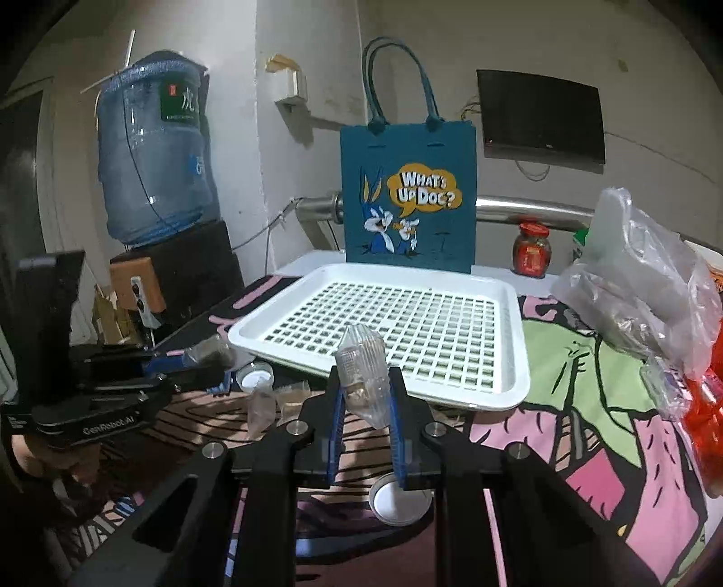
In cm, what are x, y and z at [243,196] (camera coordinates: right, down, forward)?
(-27.8, -24.6, 56.5)

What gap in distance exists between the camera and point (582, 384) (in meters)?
0.217

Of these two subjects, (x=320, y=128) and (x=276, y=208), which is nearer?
(x=276, y=208)

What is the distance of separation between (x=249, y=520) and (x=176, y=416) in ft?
0.836

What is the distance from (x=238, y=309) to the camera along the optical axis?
16.79 inches

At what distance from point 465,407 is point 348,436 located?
9.7 cm

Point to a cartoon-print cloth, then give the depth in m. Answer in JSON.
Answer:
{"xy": [588, 407], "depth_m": 0.188}

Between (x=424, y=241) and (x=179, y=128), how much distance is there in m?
0.533

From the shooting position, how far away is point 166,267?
419mm

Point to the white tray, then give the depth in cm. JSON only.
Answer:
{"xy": [511, 379], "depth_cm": 21.4}

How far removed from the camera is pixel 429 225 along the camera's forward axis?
49.2 cm

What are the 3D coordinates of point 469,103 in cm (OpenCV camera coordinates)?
(59.5, -112.9, 118.6)

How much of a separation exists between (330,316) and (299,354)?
4.62 inches

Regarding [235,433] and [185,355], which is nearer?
[185,355]

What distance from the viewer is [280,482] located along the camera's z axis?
53mm

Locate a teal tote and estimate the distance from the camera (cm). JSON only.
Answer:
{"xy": [407, 199], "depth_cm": 49.2}

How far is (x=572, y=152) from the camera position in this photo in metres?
1.017

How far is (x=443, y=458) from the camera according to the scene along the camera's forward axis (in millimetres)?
64

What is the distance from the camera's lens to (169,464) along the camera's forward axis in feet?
0.546

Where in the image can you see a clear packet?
(362, 361)

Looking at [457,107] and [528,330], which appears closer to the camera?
[528,330]
